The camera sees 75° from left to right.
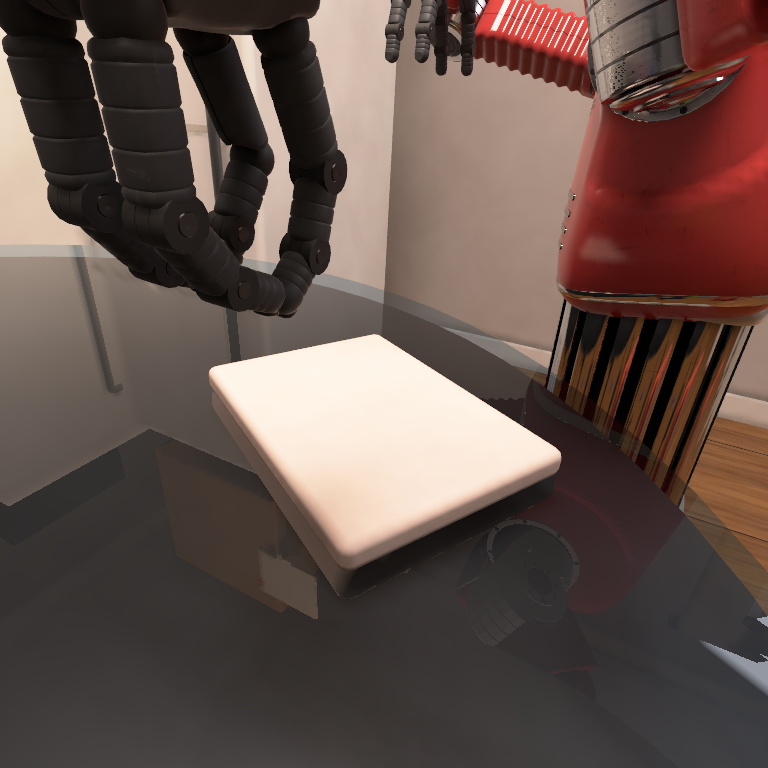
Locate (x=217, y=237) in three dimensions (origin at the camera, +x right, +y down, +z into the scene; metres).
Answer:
(-0.054, -0.048, 0.162)

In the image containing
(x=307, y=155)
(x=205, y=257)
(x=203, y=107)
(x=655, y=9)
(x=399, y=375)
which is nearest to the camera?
(x=205, y=257)

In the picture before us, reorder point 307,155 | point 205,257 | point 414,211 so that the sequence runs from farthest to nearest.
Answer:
point 414,211 → point 307,155 → point 205,257

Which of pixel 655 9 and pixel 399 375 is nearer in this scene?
pixel 655 9

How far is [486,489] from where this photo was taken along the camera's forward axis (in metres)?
0.328

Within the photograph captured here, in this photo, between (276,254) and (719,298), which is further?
(276,254)

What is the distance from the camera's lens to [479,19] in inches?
31.19

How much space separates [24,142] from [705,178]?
1458 mm

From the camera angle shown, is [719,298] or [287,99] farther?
[719,298]

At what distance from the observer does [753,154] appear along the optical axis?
1.397 feet

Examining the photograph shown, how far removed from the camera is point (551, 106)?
6.218 ft

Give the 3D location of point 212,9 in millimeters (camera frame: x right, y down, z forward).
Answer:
(-46, -101, 133)

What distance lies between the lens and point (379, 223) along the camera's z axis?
5.267ft

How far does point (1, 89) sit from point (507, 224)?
68.30 inches

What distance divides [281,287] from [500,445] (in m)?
0.229

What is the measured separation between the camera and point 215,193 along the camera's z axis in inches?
42.16

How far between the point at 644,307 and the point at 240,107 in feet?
1.528

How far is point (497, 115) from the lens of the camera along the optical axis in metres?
1.994

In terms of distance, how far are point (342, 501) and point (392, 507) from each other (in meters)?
0.031

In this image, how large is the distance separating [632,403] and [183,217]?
571mm

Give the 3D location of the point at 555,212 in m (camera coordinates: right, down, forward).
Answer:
(0.705, -0.705, 2.035)

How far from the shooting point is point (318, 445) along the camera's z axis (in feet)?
1.166

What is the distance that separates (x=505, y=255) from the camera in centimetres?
220.0
